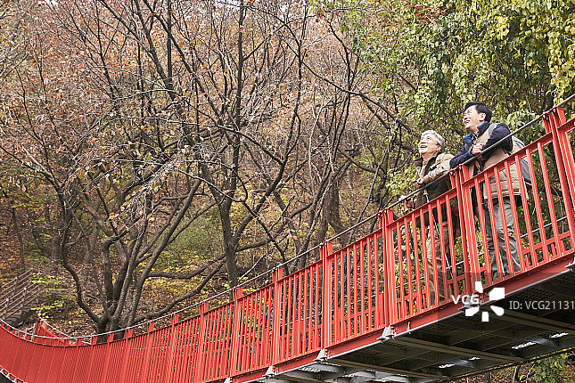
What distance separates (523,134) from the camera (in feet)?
29.3

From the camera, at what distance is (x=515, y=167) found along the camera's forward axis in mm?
4276

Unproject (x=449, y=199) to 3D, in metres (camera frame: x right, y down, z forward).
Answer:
(1.23, 0.06, 4.46)

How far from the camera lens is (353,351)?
5.29 m

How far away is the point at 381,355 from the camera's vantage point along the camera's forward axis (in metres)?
5.92

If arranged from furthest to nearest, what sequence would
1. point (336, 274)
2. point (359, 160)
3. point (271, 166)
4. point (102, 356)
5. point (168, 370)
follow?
point (359, 160), point (271, 166), point (102, 356), point (168, 370), point (336, 274)

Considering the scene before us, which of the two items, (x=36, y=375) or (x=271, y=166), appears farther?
(x=271, y=166)

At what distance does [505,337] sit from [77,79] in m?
11.3

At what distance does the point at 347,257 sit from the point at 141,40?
8.43m

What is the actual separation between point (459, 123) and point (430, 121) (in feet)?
1.68

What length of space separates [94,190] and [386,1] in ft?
33.8

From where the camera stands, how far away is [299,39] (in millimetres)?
12088

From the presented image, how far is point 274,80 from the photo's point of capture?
12.5 m

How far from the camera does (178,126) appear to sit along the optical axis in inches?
470

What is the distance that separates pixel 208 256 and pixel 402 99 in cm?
1325

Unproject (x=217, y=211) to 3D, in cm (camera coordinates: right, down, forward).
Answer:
(-277, 79, 2304)

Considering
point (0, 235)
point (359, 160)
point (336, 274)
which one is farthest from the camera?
point (0, 235)

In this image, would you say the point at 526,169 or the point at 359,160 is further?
the point at 359,160

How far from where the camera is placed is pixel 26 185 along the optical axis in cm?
2116

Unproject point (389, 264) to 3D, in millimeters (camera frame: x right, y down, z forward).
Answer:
(866, 627, 5020)

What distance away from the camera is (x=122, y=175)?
1383cm

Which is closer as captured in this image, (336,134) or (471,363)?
(471,363)

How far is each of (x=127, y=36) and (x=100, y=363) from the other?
6.59 m
